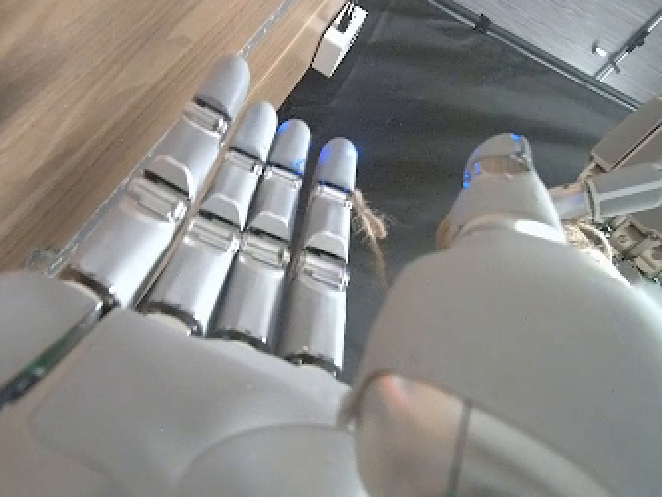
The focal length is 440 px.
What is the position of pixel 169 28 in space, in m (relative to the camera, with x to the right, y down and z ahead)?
(-0.107, -0.135, 0.278)

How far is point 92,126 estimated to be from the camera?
0.811 ft

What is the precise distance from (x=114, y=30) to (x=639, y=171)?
266mm

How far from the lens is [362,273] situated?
690 millimetres

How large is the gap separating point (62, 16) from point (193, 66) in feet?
0.550

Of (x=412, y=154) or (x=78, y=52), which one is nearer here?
(x=78, y=52)

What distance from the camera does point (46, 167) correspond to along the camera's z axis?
0.736 feet

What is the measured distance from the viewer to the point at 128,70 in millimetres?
254

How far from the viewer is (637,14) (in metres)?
1.885

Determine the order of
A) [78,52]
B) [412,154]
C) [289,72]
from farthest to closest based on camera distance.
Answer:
[412,154] > [289,72] > [78,52]

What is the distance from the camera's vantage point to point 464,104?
96.7 centimetres

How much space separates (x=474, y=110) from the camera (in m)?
0.966

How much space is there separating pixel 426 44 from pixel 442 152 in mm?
273

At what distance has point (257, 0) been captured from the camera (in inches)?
16.14

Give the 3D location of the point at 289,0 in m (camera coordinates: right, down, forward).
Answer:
(-0.051, -0.270, 0.513)

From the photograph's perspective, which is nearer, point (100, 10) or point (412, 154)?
point (100, 10)

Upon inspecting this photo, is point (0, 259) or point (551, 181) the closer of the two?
point (0, 259)

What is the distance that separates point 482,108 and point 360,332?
57.1 cm

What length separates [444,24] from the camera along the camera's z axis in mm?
1034

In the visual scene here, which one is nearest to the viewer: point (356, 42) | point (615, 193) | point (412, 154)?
point (615, 193)

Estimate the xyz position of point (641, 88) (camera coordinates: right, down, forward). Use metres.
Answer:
(1.294, -0.632, 2.078)

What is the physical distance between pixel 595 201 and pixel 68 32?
0.258 meters

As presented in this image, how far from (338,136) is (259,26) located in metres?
0.392
